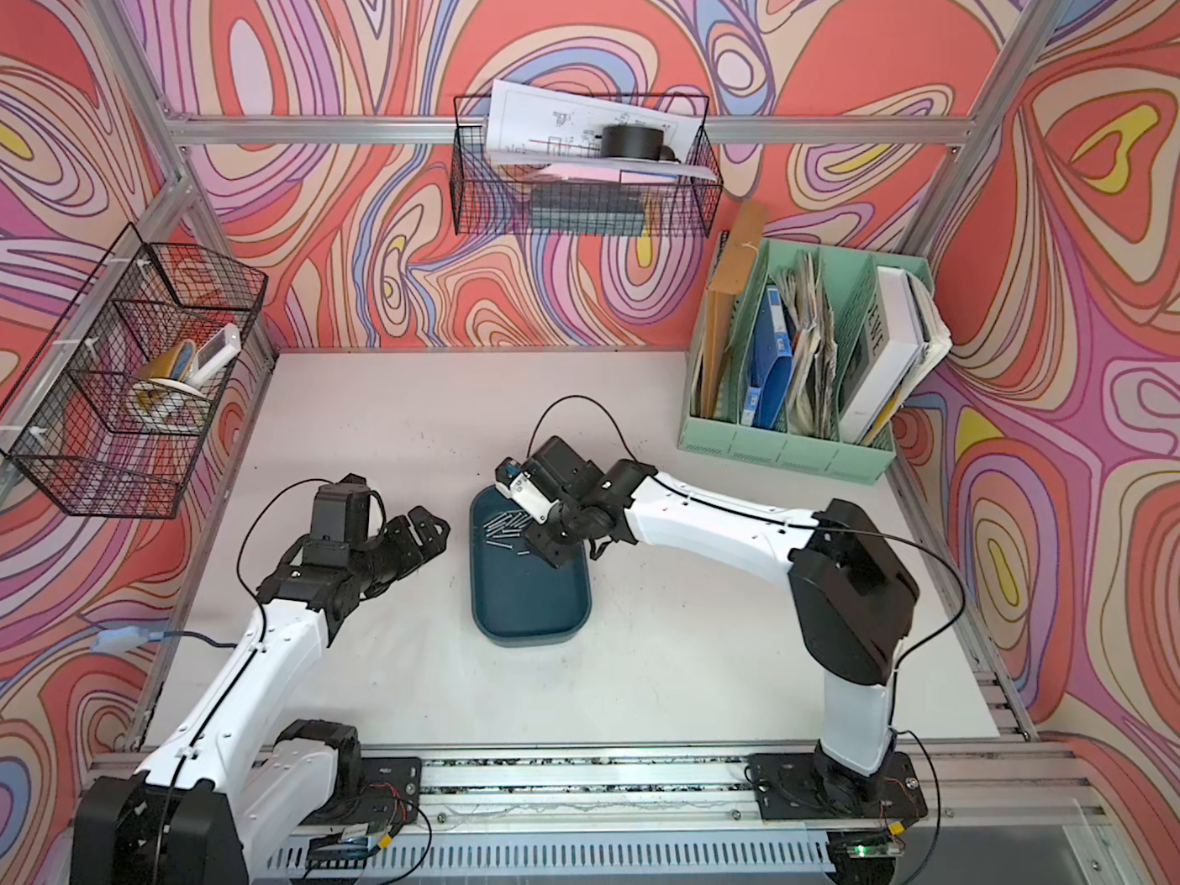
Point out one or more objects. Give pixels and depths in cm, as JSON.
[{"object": "white paper sheets", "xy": [527, 125], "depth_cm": 87.4}, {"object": "green file organizer", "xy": [777, 356], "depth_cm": 91.9}, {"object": "tape rolls in basket", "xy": [187, 366], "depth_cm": 77.0}, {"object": "black tape roll", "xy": [636, 142], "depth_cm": 83.4}, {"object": "white book", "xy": [908, 332], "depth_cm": 88.4}, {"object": "brown folder", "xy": [738, 259], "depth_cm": 87.9}]
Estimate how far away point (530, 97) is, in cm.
85.6
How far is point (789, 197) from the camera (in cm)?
102.5
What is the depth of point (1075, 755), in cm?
77.4
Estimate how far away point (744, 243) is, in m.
0.895
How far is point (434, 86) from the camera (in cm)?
89.0
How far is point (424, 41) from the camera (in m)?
0.846
